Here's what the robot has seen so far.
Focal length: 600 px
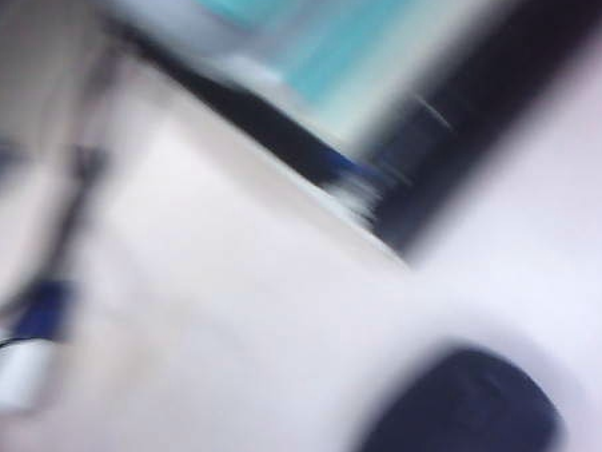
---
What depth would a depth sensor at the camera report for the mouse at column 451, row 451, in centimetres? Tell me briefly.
Its depth is about 23 centimeters.
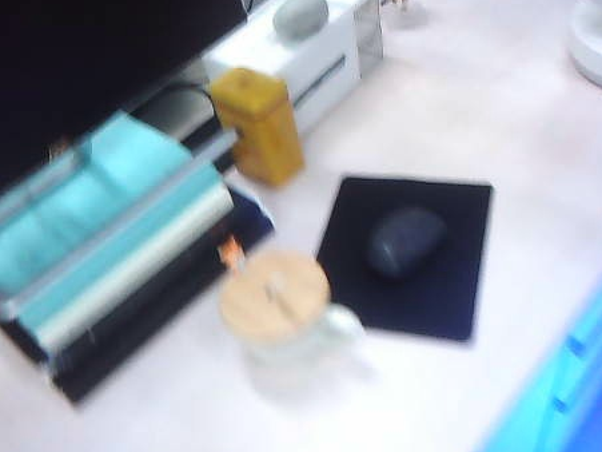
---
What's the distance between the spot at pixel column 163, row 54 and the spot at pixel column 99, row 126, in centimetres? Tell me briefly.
Roughly 10 centimeters in a straight line.
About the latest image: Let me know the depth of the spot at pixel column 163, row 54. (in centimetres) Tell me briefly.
Approximately 62 centimeters.
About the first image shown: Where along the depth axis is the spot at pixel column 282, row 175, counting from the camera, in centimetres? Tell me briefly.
33 centimeters from the camera.
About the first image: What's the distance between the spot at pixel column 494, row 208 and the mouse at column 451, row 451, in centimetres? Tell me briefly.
About 11 centimeters apart.
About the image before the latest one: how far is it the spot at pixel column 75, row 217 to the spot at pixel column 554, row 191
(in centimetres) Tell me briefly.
That's roughly 28 centimeters.
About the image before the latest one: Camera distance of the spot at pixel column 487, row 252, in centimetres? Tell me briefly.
28 centimeters, roughly.
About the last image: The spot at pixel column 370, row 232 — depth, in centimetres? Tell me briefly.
The camera is 69 centimeters from the spot at pixel column 370, row 232.
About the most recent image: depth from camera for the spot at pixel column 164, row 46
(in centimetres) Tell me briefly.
I'd say 62 centimeters.
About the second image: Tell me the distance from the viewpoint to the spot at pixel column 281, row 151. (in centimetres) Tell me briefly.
73 centimeters, roughly.
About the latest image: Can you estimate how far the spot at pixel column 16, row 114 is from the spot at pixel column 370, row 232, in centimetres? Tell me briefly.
Around 38 centimeters.
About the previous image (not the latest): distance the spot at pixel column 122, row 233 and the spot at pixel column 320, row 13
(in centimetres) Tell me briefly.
Straight line: 19 centimeters.
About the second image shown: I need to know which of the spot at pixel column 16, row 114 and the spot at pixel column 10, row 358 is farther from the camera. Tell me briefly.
The more distant is the spot at pixel column 10, row 358.
